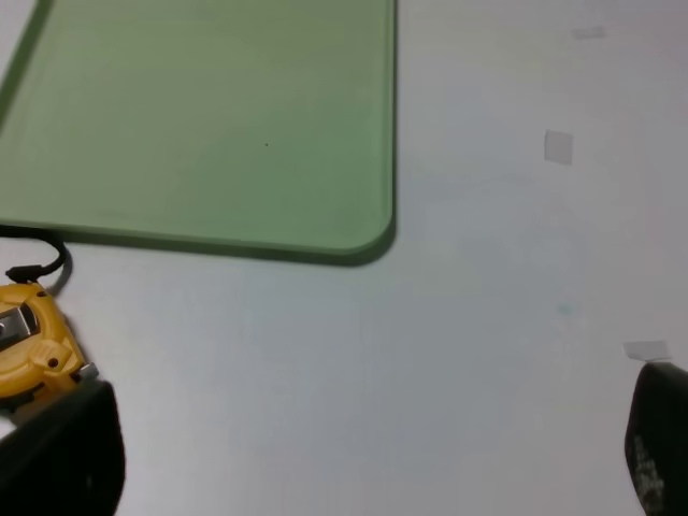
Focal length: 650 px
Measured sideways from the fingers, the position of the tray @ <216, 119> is 95 mm to the left.
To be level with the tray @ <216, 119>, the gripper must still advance 364 mm.
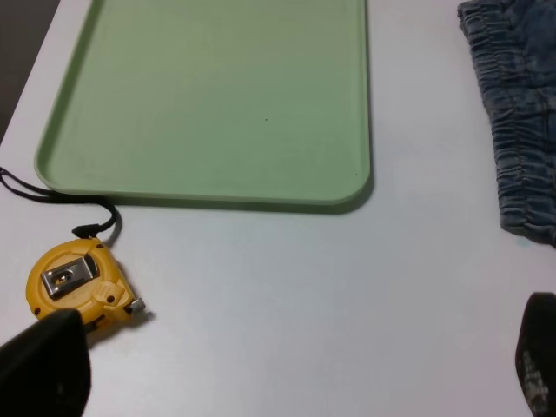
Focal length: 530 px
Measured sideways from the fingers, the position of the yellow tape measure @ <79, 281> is 137 mm to the left.
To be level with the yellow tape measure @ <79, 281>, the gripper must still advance 205 mm.
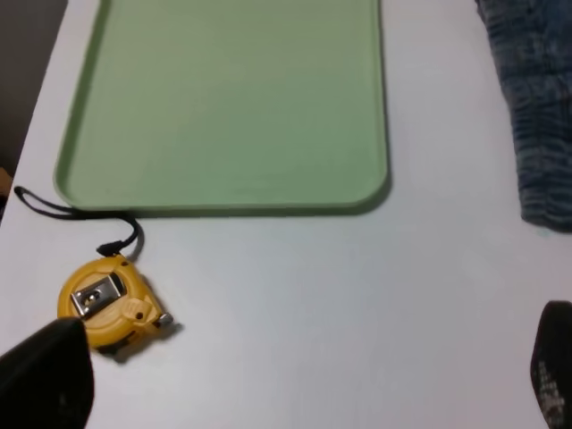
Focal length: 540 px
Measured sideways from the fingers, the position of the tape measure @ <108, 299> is 125 mm to the left.
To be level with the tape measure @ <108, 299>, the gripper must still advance 217 mm.
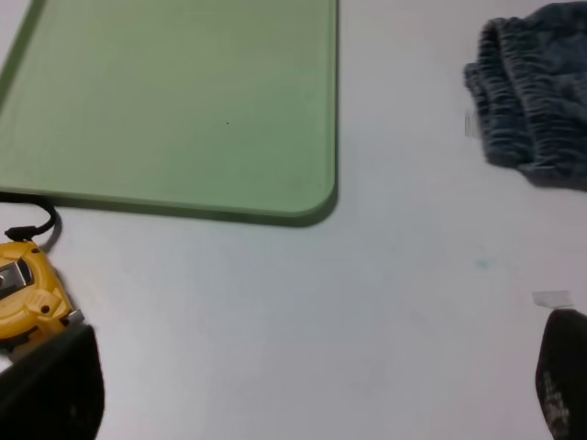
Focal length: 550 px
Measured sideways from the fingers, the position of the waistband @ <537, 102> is 190 mm to the right.
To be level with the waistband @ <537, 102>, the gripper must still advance 348 mm.
